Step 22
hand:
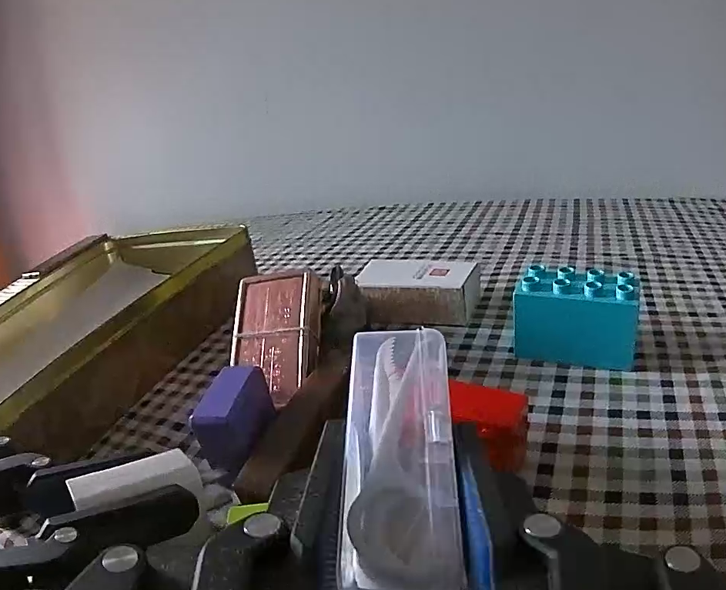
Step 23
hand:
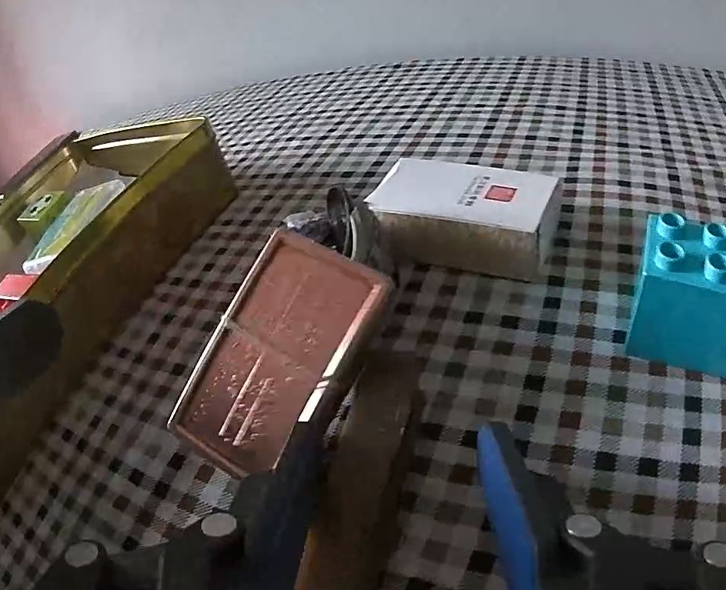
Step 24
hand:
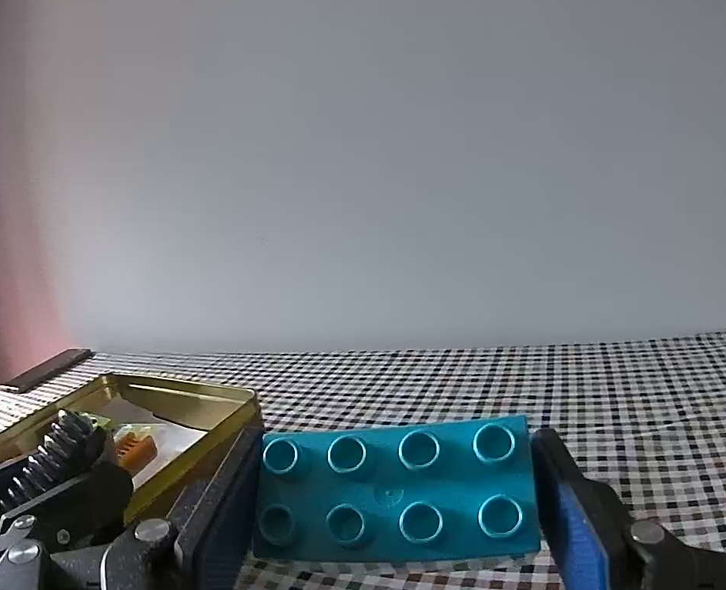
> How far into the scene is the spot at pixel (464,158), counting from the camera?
approximately 46.2 cm
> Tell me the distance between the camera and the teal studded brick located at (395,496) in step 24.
approximately 9.0 cm
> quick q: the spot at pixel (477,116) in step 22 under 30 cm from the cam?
no
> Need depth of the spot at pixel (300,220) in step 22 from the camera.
approximately 56.0 cm
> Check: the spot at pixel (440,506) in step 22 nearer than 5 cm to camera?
no
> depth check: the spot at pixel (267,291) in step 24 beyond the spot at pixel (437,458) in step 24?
yes
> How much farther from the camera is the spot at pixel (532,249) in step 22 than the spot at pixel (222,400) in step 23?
22.9 cm
